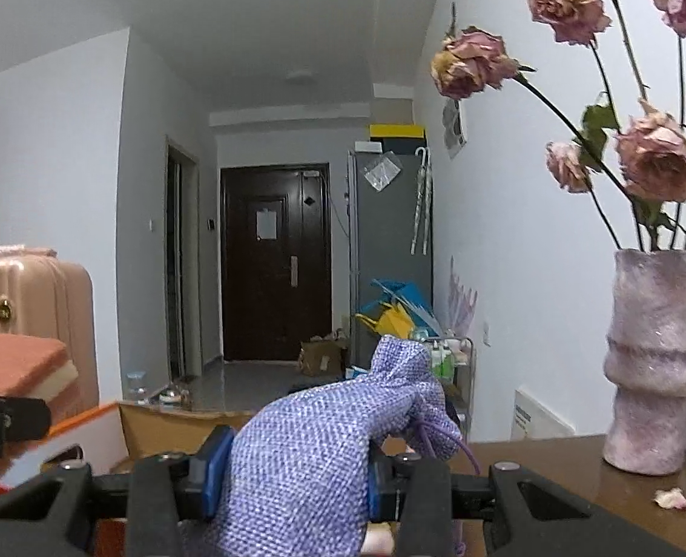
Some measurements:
Is the distance from the camera to the surface at column 264, row 9 smaller than the distance from the camera to the surface at column 160, row 347? -> yep
Depth to the surface at column 89, row 150, please. Roughly is fine. Write numbers in words. -> two hundred fifty centimetres
Determine whether the surface at column 209, row 289 is located at a distance greater than 280 centimetres from the camera. -> yep
How far away from the viewer does the surface at column 54, row 72 sit? Roughly is fine. Write numbers in words. -> two hundred forty-nine centimetres
distance camera the surface at column 134, row 258
Roughly is fine. Write numbers in words. -> two hundred seventy-nine centimetres
How much distance separates the camera from the surface at column 266, row 293? Roughly is fine. Write numbers in words. -> four hundred seventy-two centimetres
Distance between the surface at column 209, row 289 and the surface at column 264, row 9 please
Roughly is fine. Write numbers in words. -> two hundred seventy-four centimetres
